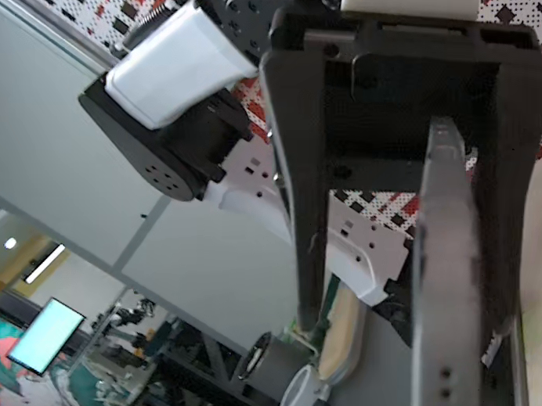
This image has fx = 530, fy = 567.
Q: Give me the range from the camera to pixel (154, 165).
A: That's 494 mm.
Q: Estimate the camera's range to pixel (8, 131).
A: Estimated at 1066 mm.
Q: I want to know how far pixel (193, 115) is from the camera.
A: I'd say 501 mm.
Q: how far away is pixel (330, 367) from the camera in this shot
A: Roughly 851 mm.
Q: In three-dimensional space, how far apart are pixel (301, 252) and pixel (154, 165)?
A: I'd say 354 mm.
Q: What's the range from the camera to pixel (497, 78)?
A: About 162 mm.
Q: How far apart are pixel (330, 367) and pixel (8, 131) in real space, point to point?
A: Looks like 668 mm.
